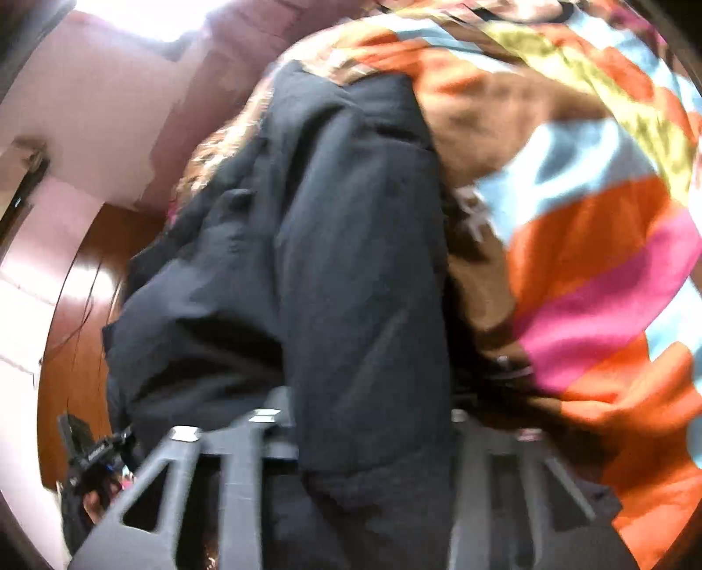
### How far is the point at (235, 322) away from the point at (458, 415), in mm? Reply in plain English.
The real-world distance between the point at (235, 322) and the point at (458, 415) is approximately 107 mm.

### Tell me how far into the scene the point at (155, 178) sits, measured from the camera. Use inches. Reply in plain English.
From the viewpoint of this photo, the point at (155, 178) is 41.6 in away.

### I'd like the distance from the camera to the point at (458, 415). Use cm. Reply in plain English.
In camera coordinates, the point at (458, 415) has a depth of 8.3 cm.

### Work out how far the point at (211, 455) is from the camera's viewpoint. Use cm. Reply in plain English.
Seen from the camera, the point at (211, 455) lies at a depth of 6.2 cm.

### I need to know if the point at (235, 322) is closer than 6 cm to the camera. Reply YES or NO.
NO

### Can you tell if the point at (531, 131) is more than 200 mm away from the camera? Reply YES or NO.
NO

